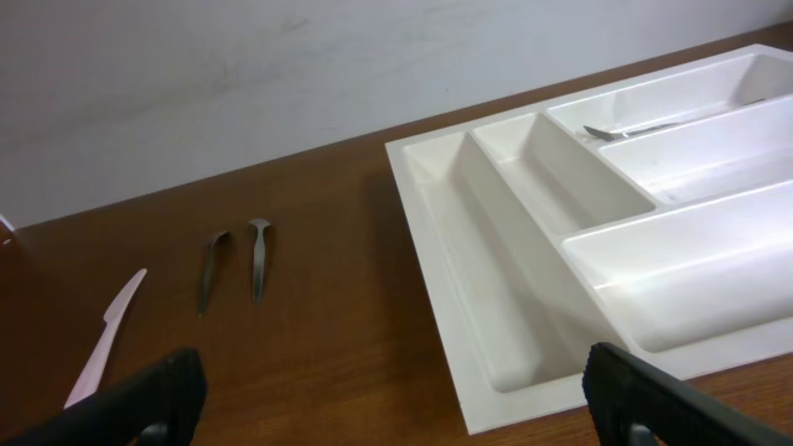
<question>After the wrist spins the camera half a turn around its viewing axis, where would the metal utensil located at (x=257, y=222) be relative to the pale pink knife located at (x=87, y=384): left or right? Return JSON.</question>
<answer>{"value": "left"}</answer>
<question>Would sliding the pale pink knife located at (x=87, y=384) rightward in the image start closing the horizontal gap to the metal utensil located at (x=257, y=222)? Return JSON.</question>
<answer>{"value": "yes"}</answer>
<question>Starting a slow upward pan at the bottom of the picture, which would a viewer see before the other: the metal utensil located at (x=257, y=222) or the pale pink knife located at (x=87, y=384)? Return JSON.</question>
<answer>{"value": "the pale pink knife"}</answer>
